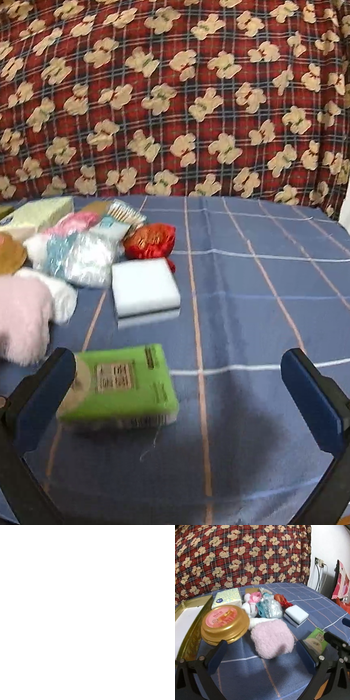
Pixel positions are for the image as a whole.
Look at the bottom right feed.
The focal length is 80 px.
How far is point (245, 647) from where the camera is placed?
0.522ft

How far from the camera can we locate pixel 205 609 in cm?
20.9

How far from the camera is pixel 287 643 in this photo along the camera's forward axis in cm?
13.4

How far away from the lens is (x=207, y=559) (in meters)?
0.317

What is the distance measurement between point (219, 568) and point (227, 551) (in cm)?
11.1

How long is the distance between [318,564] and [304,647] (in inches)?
36.82

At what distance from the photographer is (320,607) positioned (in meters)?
0.310

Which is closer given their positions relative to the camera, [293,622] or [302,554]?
[293,622]

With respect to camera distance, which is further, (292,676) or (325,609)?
(325,609)

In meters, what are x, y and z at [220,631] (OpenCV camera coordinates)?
(-0.073, 0.032, 0.128)

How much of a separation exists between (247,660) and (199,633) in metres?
0.141

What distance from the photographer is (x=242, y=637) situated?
179 millimetres

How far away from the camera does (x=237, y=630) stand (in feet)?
0.479

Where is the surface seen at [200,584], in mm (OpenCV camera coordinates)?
(-387, -185, 386)

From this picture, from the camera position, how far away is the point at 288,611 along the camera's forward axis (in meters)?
0.222

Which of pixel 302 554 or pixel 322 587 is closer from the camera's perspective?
pixel 302 554

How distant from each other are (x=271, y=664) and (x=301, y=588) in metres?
0.552
